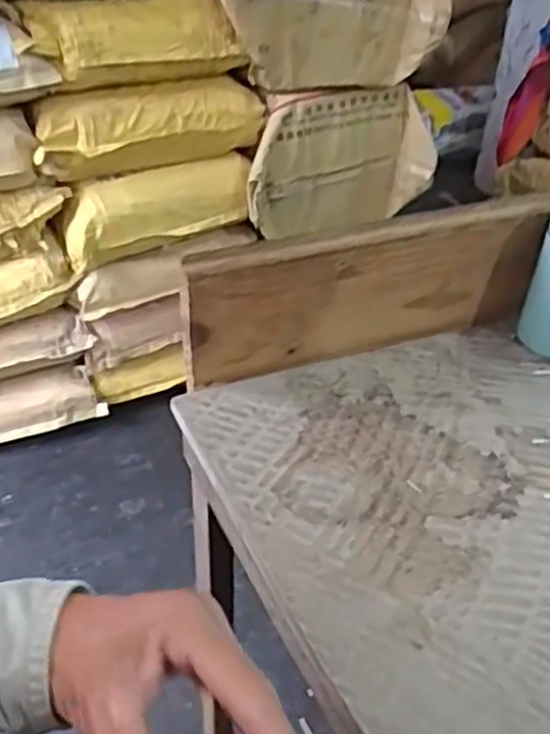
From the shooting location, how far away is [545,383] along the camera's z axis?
56.0 centimetres

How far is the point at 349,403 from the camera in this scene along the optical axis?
52.6 cm

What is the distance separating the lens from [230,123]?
1.41 metres

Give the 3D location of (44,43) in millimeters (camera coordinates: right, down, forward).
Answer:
(-366, -510, 1213)

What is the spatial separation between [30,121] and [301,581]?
1.09 meters

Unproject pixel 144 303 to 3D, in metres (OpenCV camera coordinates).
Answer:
(-0.259, -0.124, 1.492)

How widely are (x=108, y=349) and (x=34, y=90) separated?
1.644 feet

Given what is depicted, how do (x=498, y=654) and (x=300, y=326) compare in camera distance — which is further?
(x=300, y=326)

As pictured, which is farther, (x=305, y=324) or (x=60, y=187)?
(x=60, y=187)

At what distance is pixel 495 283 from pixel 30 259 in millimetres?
1002

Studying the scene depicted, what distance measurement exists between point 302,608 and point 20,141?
109.8cm

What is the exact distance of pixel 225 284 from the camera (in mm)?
487

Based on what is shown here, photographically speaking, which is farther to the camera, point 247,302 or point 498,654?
point 247,302

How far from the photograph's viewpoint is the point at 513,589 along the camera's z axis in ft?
1.33

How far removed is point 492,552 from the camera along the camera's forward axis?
1.401 ft

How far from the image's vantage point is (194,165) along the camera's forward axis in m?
1.43

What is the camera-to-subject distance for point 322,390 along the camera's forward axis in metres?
0.54

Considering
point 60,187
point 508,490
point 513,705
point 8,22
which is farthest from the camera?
point 60,187

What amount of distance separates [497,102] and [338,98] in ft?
3.63

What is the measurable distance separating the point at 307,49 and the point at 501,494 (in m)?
1.10

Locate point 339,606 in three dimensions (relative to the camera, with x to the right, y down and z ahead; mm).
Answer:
(34, 126, 391)

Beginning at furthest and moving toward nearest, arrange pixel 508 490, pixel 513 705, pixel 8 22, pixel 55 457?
pixel 55 457, pixel 8 22, pixel 508 490, pixel 513 705

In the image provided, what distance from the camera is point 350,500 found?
1.484 feet
